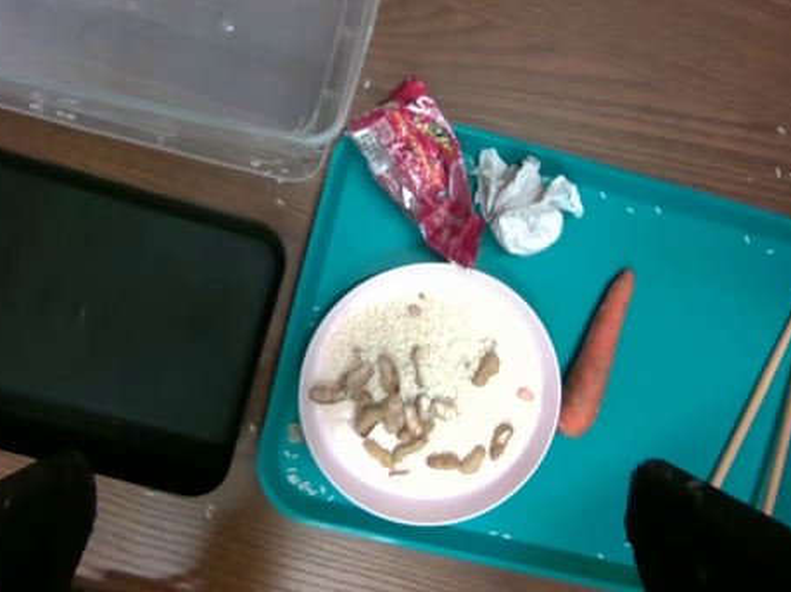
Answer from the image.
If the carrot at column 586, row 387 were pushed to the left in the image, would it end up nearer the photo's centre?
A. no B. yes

B. yes

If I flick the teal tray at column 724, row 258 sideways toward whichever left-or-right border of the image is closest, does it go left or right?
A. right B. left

A. right

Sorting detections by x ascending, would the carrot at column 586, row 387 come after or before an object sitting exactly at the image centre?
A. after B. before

A. after

